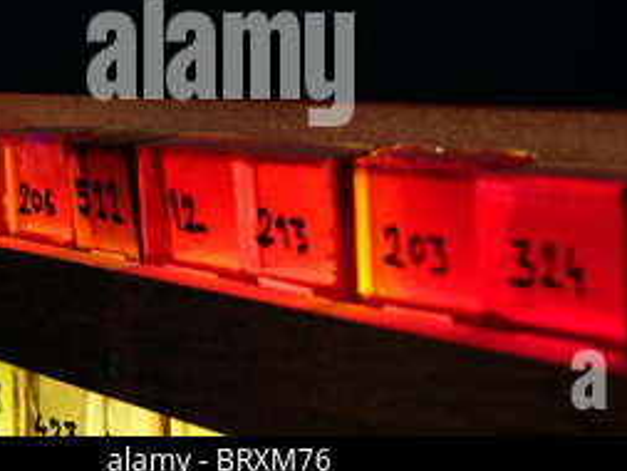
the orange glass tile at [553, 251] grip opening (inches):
1.8
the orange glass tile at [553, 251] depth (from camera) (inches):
16.9
